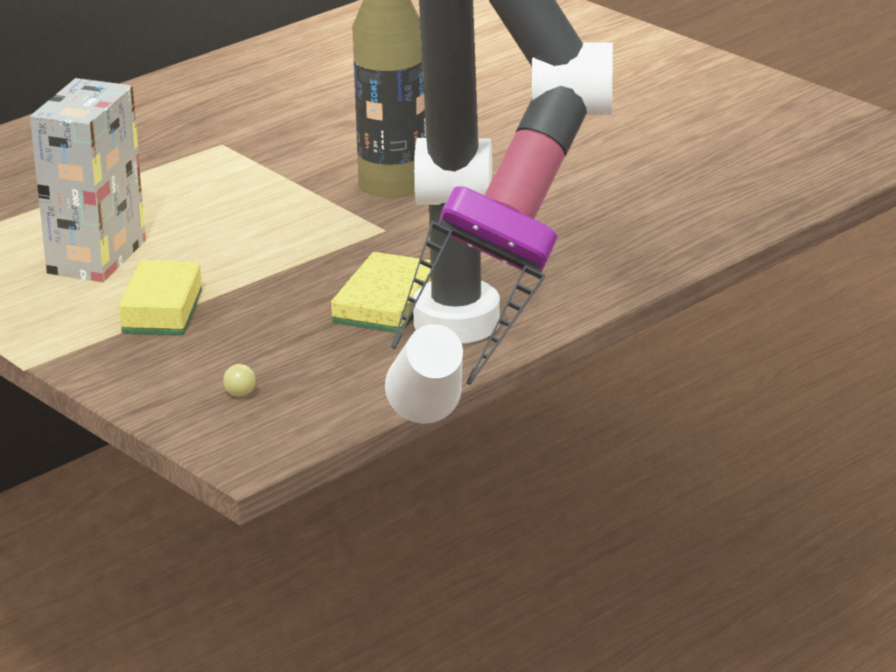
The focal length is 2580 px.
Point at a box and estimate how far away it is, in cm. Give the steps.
Pixel: (88, 179)
Endpoints: (79, 78), (96, 281)
Span in the image = sqrt((96 - 79)^2 + (281 - 78)^2) = 204 px
True span: about 20.9 cm
Depth = focal length * true span / span in the image = 2580 * 20.9 / 204 = 264.3 cm
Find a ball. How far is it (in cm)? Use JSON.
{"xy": [239, 380], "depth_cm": 242.5}
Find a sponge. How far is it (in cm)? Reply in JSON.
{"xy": [379, 293], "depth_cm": 256.7}
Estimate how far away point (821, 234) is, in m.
2.757
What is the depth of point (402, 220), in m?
2.767
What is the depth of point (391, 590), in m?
3.223
